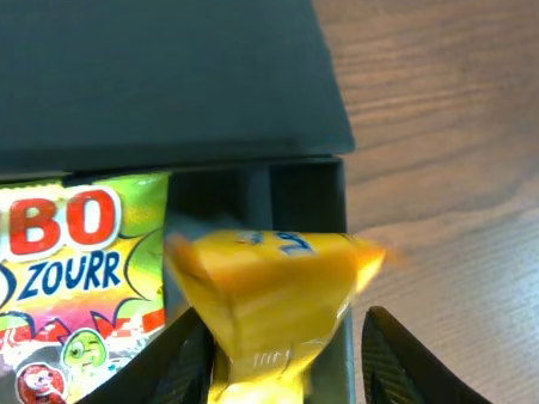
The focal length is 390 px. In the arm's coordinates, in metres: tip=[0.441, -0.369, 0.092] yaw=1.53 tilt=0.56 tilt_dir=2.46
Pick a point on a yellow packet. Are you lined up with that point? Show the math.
Yellow packet: pixel (271, 291)
Going straight down, the gripper lands at: (211, 256)
Error right in the picture ≈ -0.008 m, after correcting for the viewing angle (in raw pixels, the point is right of the landing spot)
Error up in the picture ≈ 0.013 m, after correcting for the viewing angle (in raw pixels, the point is below the landing spot)
Picture right, in the arm's axes = (cos(yaw), sin(yaw)) = (cos(1.53), sin(1.53)) = (0.041, 0.999)
Picture up, in the arm's axes = (-sin(yaw), cos(yaw)) = (-0.999, 0.041)
Move = error right * picture right + error up * picture up = -0.008 * (0.041, 0.999) + 0.013 * (-0.999, 0.041) = (-0.013, -0.007) m
New position = tip + move = (0.441, -0.369) + (-0.013, -0.007) = (0.428, -0.376) m
Length of the move = sqrt((-0.013)^2 + (-0.007)^2) = 0.015 m
Lined up (within 0.02 m)? 0.015 < 0.02, so yes
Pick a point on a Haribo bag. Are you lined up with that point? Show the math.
Haribo bag: pixel (19, 261)
Going straight down, the gripper lands at: (211, 256)
Error right in the picture ≈ -0.075 m
Error up in the picture ≈ 0.004 m
Picture right, in the arm's axes = (cos(yaw), sin(yaw)) = (cos(1.53), sin(1.53)) = (0.041, 0.999)
Picture up, in the arm's axes = (-sin(yaw), cos(yaw)) = (-0.999, 0.041)
Move = error right * picture right + error up * picture up = -0.075 * (0.041, 0.999) + 0.004 * (-0.999, 0.041) = (-0.007, -0.075) m
New position = tip + move = (0.441, -0.369) + (-0.007, -0.075) = (0.434, -0.444) m
Length of the move = sqrt((-0.007)^2 + (-0.075)^2) = 0.075 m
Lined up (within 0.02 m)? 0.075 >= 0.02, so no
